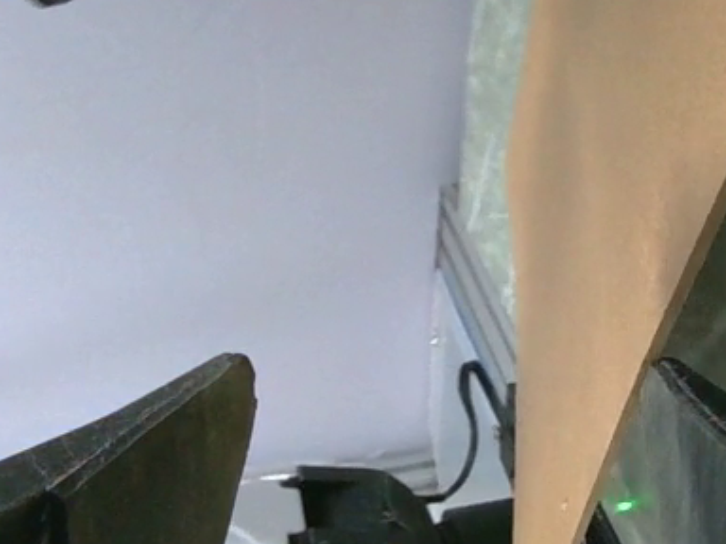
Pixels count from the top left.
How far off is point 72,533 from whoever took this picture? Point 72,533 appears at a camera distance of 8.8 cm.
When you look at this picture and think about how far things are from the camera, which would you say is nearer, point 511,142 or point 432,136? Of point 511,142 and point 432,136, the shallower in depth is point 511,142.
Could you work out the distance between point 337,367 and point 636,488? The distance of point 337,367 from point 636,488 is about 40.3 cm.
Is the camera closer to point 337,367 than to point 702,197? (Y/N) N
